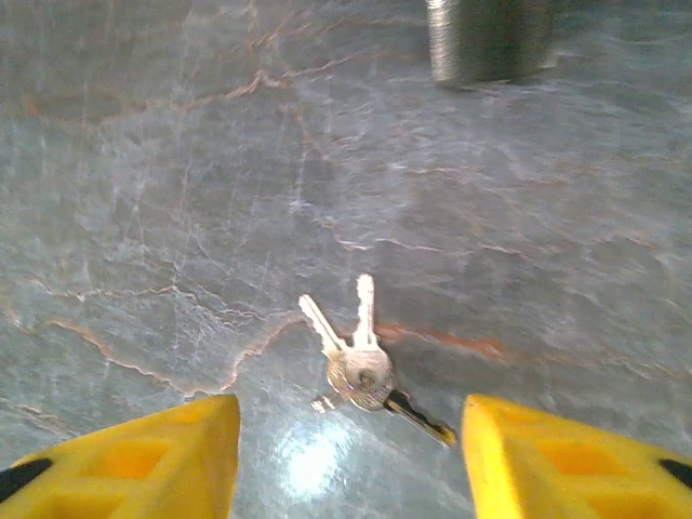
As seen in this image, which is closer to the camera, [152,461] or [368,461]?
[152,461]

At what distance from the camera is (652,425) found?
0.395 ft

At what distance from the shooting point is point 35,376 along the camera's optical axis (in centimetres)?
18.9

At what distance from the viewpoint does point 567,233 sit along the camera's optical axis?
13.0 centimetres

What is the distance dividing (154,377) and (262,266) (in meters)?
0.066

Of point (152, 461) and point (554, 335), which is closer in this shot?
point (152, 461)

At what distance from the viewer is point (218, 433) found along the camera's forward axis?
7.8 cm

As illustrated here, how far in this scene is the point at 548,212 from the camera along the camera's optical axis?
132 millimetres

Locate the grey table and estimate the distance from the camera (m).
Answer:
(163, 162), 0.175 m

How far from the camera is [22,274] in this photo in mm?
195

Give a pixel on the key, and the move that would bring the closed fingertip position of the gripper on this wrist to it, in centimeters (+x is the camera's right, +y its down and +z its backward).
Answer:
(357,362), offset (0.2, 0.1, -5.2)

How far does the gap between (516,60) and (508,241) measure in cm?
5.5

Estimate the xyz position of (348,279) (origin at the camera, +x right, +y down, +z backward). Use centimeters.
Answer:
(-0.1, 0.8, -14.9)

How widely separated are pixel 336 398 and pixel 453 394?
0.040 m

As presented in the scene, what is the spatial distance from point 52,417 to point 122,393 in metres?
0.041

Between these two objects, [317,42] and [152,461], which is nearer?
[152,461]

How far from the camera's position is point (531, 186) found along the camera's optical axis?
13.4 cm

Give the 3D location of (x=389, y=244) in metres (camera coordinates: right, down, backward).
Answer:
(0.014, -0.004, -0.146)

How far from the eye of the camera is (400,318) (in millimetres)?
143
